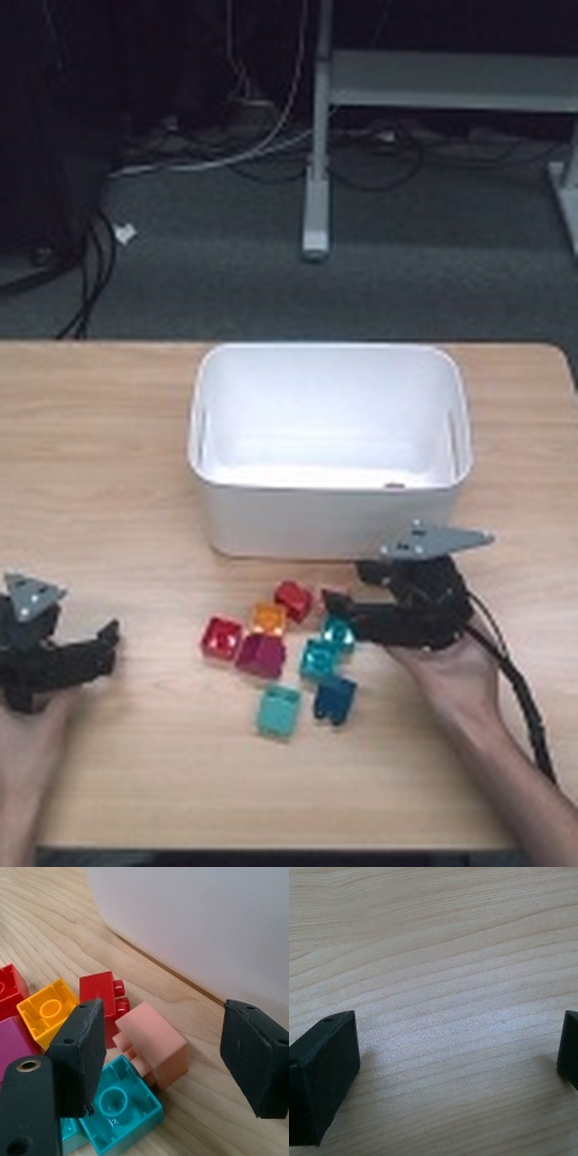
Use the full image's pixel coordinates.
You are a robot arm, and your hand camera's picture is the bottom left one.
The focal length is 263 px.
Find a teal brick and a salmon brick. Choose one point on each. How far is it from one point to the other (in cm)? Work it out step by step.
Teal brick: at (120, 1103), depth ≈ 12.1 cm
Salmon brick: at (156, 1042), depth ≈ 11.7 cm
Gap across the image ≈ 3.3 cm
Depth gap = 12.1 - 11.7 = 0.4 cm
Straight-line distance = sqrt(gap across the image^2 + depth gap^2) = sqrt(3.3^2 + 0.4^2) = 3.3 cm
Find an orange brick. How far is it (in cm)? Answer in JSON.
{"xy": [48, 1008], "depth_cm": 15.4}
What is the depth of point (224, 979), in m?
0.132
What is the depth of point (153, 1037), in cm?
11.8
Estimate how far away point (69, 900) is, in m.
0.258
